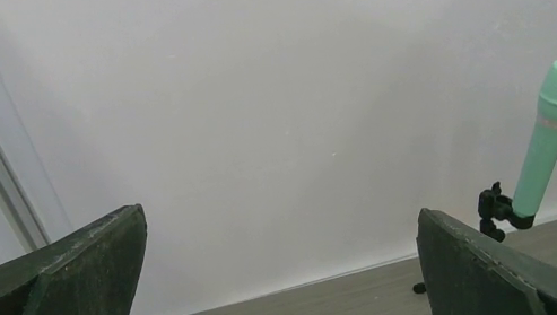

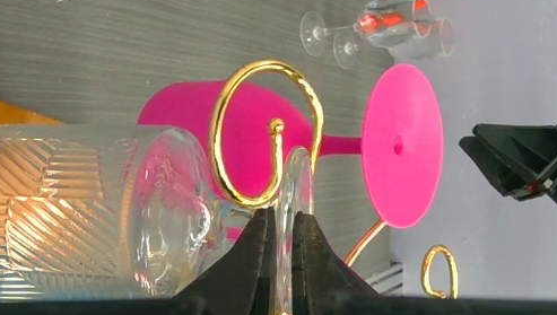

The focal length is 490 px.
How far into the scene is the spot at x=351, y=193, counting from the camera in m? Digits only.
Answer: 0.858
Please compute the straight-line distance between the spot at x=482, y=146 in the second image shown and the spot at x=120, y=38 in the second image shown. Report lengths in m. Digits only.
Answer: 0.409
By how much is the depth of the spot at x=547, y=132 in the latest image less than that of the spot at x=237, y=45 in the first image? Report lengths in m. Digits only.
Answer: 0.186
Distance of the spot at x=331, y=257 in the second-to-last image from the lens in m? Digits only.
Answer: 0.878
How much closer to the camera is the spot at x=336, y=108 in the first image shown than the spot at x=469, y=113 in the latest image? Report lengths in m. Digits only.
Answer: 0.158
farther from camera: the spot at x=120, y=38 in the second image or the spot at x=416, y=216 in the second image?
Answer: spot at x=120, y=38 in the second image
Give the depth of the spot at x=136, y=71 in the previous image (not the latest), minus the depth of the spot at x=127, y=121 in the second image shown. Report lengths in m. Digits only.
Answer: 0.181
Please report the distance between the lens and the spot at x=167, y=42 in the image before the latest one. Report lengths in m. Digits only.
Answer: 0.677
